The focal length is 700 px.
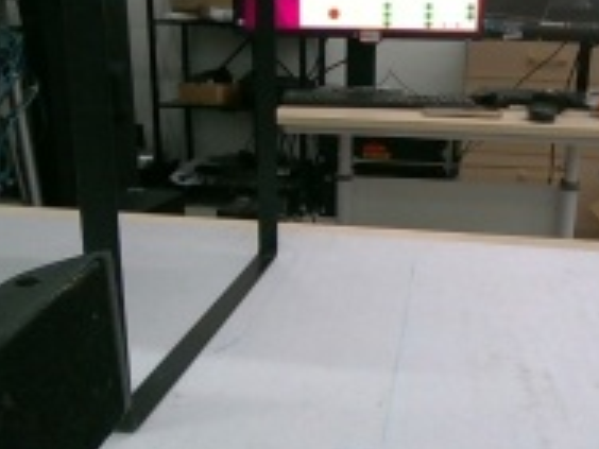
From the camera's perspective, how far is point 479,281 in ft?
1.260

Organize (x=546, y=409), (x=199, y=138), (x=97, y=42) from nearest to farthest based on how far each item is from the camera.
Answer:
(x=97, y=42) → (x=546, y=409) → (x=199, y=138)

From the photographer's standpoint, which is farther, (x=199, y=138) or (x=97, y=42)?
(x=199, y=138)

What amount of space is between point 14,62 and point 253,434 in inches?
95.28

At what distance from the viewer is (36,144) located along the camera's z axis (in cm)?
253.5

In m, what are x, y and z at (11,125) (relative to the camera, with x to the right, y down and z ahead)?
(-0.934, -0.325, 2.430)

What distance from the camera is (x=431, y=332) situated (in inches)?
12.58

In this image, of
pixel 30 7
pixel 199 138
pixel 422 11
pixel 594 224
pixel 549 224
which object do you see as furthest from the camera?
pixel 199 138

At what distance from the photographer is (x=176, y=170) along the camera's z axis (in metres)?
3.426

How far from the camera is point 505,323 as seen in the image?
0.325 m

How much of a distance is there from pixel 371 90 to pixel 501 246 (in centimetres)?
128.0

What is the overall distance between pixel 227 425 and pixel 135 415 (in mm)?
31

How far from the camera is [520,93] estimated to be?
162.0 cm

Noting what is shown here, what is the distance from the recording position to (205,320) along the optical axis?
0.332 m

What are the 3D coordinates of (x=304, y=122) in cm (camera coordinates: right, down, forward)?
(1.4, -19.9, 136.8)

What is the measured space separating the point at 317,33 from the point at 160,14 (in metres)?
1.832

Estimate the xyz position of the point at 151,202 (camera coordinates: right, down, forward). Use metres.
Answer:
(-0.386, -0.059, 1.924)

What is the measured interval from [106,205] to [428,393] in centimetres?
13.7

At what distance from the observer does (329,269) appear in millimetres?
408

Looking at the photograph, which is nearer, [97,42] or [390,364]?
[97,42]

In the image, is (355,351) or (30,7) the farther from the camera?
(30,7)

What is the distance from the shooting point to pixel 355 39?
1762 mm

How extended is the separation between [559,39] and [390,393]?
1.546m
